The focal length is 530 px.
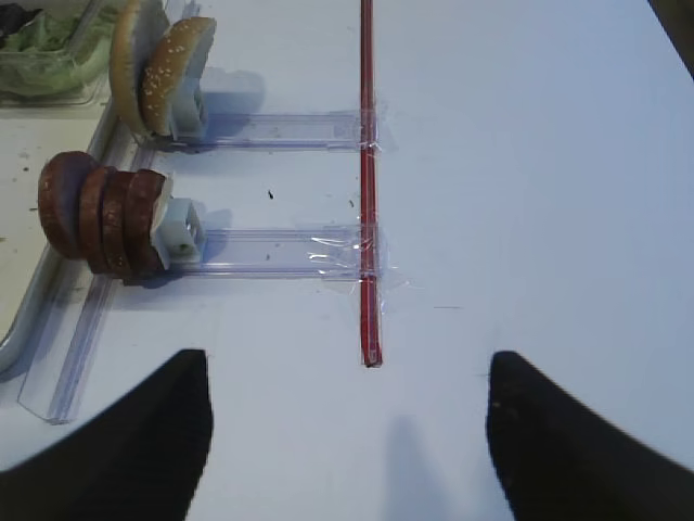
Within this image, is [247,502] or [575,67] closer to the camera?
[247,502]

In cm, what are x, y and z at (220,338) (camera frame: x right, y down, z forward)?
(-7.1, 5.2, 29.2)

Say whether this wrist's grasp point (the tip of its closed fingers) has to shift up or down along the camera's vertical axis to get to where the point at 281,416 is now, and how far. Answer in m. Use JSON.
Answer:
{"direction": "down", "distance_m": 0.053}

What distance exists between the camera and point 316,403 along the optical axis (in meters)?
0.270

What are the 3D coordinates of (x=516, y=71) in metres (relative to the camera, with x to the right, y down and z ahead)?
(0.136, -0.141, 0.435)

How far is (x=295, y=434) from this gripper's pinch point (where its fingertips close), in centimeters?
15.6

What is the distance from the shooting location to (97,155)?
0.357 meters

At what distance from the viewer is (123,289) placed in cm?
31.1

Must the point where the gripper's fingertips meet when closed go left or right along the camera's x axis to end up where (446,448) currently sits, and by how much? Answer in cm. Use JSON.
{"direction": "right", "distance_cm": 4.7}

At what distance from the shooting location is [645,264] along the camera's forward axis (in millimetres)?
324

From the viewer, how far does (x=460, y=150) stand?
1.247 feet

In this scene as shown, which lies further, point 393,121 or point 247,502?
point 393,121

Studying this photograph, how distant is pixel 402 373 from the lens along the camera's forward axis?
28.0 centimetres

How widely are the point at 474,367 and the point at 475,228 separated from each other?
0.311ft

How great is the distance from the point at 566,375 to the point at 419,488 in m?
0.100

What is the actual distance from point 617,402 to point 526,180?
0.507 ft

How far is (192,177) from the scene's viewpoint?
36.5 cm

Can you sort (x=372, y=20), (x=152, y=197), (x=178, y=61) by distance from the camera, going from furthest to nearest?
(x=372, y=20) → (x=178, y=61) → (x=152, y=197)

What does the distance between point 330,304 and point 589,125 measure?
0.244m

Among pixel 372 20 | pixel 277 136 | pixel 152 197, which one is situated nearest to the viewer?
pixel 152 197

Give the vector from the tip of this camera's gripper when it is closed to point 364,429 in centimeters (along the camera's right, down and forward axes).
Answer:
(0.7, 5.9, 14.3)

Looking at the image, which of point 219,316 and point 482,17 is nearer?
point 219,316

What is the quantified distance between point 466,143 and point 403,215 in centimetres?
8.4

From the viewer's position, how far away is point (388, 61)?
441 millimetres

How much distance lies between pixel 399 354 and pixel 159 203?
0.499 ft

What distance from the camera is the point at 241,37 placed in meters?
0.460

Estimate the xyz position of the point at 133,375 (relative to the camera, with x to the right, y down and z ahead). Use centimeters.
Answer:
(-11.3, 6.9, 28.0)
